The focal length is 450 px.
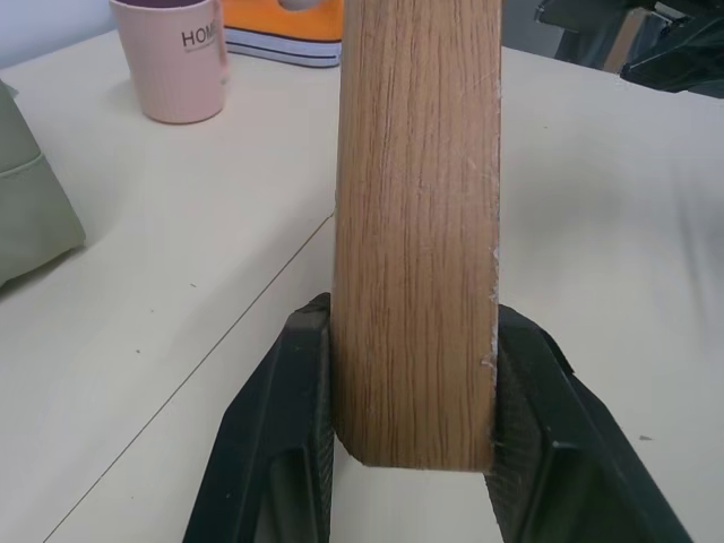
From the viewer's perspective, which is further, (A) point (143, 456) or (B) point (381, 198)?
(A) point (143, 456)

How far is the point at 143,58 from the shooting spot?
0.343 meters

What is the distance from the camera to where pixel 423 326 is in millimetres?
75

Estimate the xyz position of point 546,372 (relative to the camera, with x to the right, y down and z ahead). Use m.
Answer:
(0.028, 0.015, 0.067)

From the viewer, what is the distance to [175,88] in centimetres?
36.1

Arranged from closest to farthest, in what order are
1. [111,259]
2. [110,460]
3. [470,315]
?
1. [470,315]
2. [110,460]
3. [111,259]

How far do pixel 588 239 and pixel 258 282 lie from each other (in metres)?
0.234

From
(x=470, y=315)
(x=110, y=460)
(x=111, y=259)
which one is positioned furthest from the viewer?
(x=111, y=259)

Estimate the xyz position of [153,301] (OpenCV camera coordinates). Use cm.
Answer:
(-11.9, 1.6, 25.6)

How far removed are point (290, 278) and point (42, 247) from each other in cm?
13.8

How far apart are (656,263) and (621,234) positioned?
0.031 metres

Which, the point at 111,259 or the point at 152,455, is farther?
the point at 111,259

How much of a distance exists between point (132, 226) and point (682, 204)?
42.1 centimetres

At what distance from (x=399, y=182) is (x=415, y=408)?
1.54 inches

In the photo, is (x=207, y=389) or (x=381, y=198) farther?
(x=207, y=389)

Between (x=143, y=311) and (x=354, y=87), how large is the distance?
21.4 centimetres

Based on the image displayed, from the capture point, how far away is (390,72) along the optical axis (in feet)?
0.270

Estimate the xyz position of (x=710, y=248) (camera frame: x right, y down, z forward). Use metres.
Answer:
(0.258, -0.019, 0.324)

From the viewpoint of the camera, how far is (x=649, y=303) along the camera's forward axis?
283 millimetres

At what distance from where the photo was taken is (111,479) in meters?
0.191

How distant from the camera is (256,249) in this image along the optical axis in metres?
0.289

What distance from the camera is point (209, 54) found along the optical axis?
0.357 metres

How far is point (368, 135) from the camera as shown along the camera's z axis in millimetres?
82
